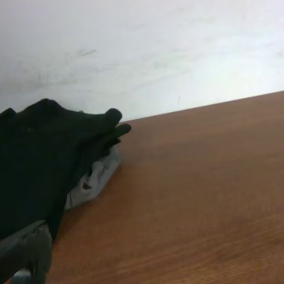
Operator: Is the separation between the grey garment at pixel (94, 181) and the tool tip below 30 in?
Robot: Yes.
